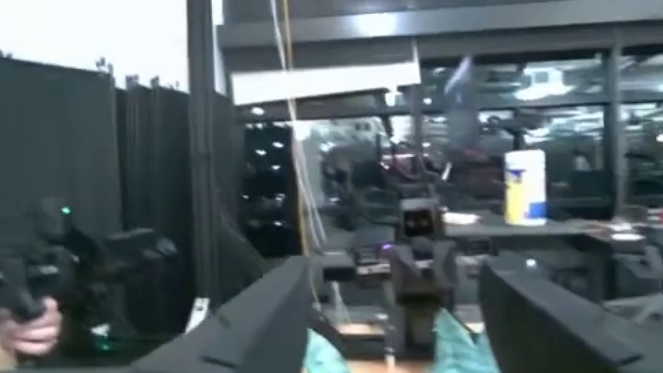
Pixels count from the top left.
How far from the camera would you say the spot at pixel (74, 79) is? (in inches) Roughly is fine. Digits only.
67
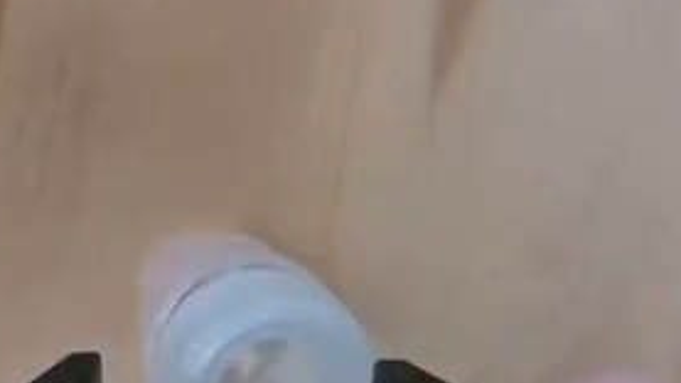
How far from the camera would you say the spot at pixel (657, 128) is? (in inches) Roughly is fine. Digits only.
9
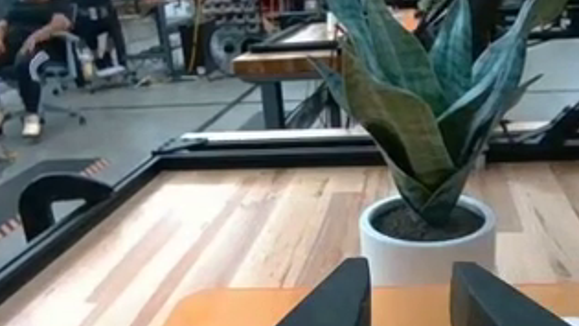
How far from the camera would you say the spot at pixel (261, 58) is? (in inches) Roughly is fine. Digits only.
64
